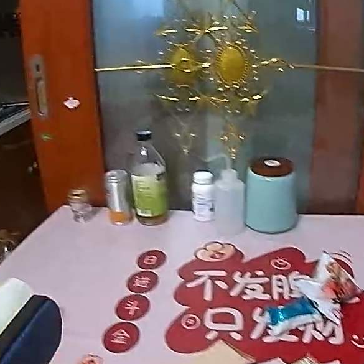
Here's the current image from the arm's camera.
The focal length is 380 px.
**how wide the mint canister near (x=271, y=196) is? Don't use digits.**
Ten centimetres

**distance from camera to the mint canister near (x=271, y=196)? Don't use digits.**
Seventy-four centimetres

**What is the longest dimension of the mint canister near (x=271, y=196)? Don't use digits.**
Sixteen centimetres

